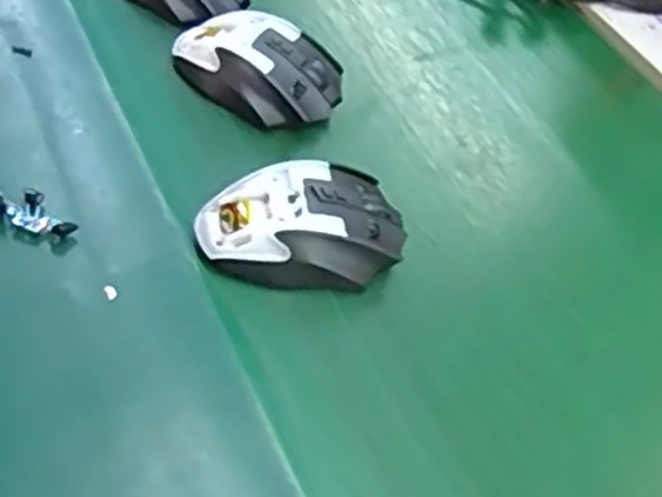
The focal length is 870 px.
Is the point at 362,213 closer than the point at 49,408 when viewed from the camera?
No

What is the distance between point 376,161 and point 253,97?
9.0cm

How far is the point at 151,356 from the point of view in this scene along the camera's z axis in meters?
0.433

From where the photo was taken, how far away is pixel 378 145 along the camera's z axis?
22.62 inches

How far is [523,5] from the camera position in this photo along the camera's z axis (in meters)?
0.729

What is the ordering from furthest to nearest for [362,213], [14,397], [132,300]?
[362,213] > [132,300] > [14,397]

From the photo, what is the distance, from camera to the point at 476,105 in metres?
0.630

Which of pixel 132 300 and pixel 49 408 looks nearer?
pixel 49 408

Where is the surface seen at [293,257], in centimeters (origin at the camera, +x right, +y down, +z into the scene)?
(-2.1, 0.5, 47.4)

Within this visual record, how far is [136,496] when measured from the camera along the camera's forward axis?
0.389 meters

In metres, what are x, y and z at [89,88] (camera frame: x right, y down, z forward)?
(-0.155, -0.102, 0.538)

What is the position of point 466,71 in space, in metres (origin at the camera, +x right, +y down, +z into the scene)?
(0.097, -0.131, 0.653)

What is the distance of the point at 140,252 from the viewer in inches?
18.52

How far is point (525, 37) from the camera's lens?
2.379 feet

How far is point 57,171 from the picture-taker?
1.629 ft

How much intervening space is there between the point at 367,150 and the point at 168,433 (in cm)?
24.1

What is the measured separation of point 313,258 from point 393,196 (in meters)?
0.095

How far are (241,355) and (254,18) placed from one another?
0.794 feet

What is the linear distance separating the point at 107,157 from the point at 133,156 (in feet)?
0.051

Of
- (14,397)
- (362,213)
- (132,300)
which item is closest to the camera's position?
(14,397)

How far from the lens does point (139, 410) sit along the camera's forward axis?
1.361 ft

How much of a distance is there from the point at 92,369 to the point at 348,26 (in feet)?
1.137
